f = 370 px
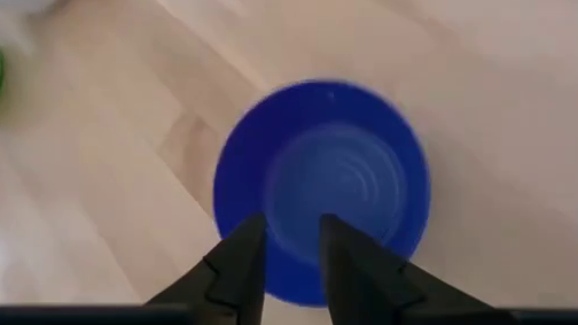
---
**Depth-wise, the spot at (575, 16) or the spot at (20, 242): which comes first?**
It's the spot at (575, 16).

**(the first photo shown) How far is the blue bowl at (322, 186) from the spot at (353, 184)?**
roughly 2 cm

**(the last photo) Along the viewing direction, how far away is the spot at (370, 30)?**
It's about 24 cm away.

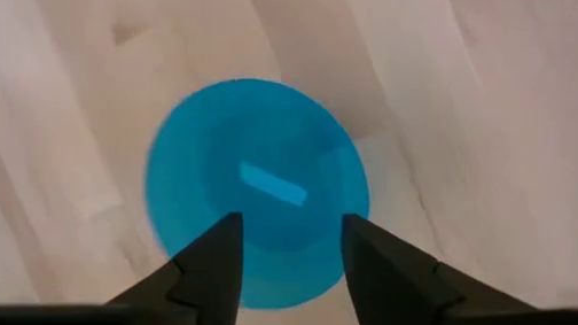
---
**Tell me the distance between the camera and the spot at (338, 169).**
20 cm.

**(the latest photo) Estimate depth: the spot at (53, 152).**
Somewhere near 26 cm.

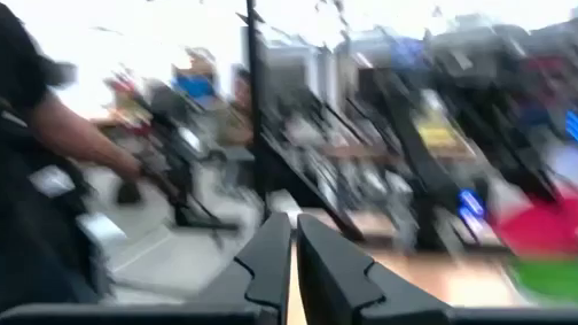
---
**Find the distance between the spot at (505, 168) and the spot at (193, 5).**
Roughly 383 cm.

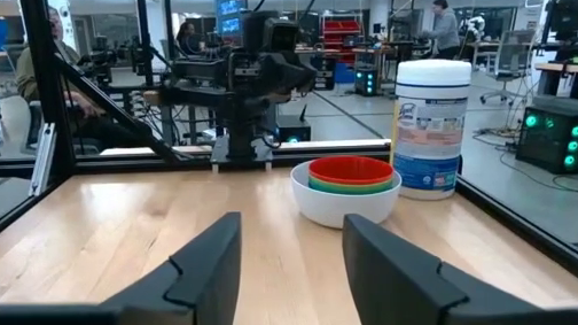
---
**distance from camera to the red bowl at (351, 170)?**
Looks like 60 cm.

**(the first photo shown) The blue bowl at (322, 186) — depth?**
Somewhere near 23 cm.

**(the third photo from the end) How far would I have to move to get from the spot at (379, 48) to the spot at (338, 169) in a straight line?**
They're about 7 cm apart.

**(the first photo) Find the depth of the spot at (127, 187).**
The camera is 31 cm from the spot at (127, 187).

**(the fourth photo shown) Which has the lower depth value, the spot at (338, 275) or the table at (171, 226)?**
The spot at (338, 275) sits closer.

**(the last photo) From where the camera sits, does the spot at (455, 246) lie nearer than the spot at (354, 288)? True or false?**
false

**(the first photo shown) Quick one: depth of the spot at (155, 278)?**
28 cm, roughly.

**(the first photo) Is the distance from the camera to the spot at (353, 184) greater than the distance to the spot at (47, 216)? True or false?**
false

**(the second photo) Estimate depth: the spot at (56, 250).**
Close to 27 cm.

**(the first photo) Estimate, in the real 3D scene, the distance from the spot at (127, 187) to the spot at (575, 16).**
It's about 32 cm.

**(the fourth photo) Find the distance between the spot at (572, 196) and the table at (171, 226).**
I'd say 325 cm.

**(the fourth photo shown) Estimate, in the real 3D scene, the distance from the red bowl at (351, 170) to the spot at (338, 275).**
Around 22 cm, point to point.

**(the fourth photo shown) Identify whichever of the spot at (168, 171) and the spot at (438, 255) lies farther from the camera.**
The spot at (168, 171) is further.

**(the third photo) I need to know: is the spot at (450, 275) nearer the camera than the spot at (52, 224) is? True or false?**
true

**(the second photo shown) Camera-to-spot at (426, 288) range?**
I'd estimate 7 cm.

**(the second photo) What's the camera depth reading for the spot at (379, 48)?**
Its depth is about 20 cm.

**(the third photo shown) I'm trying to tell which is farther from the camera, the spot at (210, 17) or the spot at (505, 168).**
The spot at (210, 17), I'd say.

